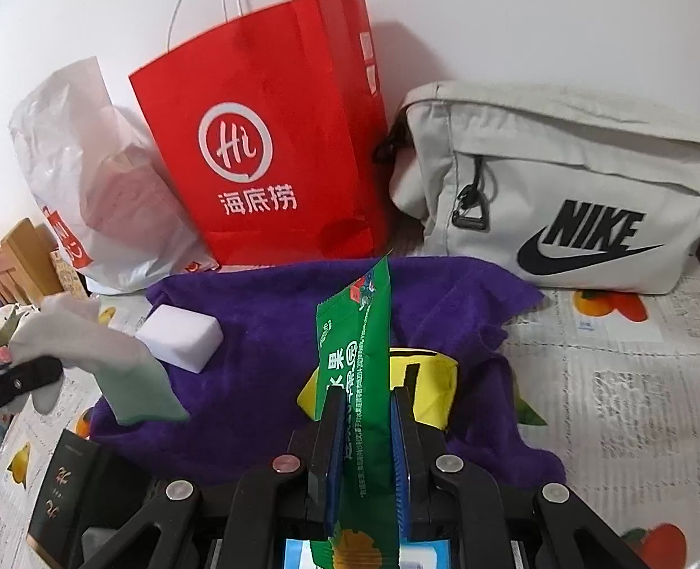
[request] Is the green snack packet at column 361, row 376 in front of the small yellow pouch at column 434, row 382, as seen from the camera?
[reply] Yes
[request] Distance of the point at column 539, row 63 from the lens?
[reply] 27.9 centimetres
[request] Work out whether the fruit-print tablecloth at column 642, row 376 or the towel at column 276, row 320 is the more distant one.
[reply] The towel
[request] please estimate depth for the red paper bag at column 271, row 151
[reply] 29.8 centimetres
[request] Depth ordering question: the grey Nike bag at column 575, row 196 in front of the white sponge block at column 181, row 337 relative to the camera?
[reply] Yes
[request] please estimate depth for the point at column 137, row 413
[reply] 21.0 centimetres
